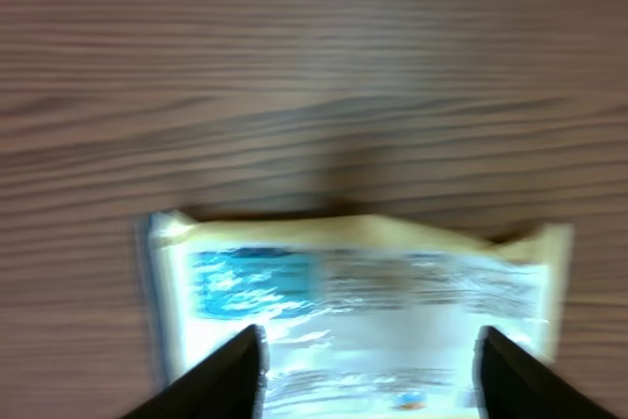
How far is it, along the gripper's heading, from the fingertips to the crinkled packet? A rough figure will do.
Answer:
102 mm
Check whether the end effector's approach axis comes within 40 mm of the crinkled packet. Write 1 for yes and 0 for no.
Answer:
0
